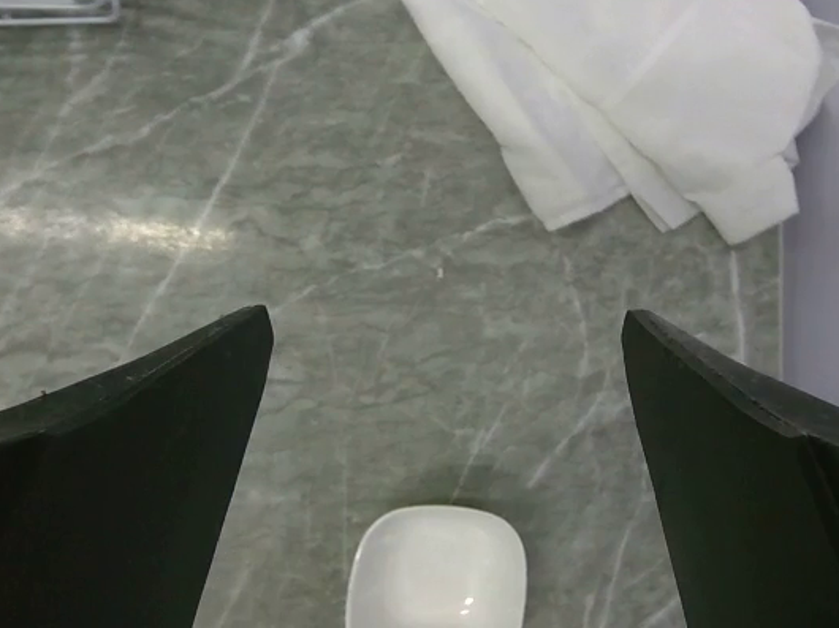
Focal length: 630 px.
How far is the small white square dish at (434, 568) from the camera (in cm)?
37.7
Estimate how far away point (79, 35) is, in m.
0.400
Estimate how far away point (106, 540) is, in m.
0.085
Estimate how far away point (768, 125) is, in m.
0.436
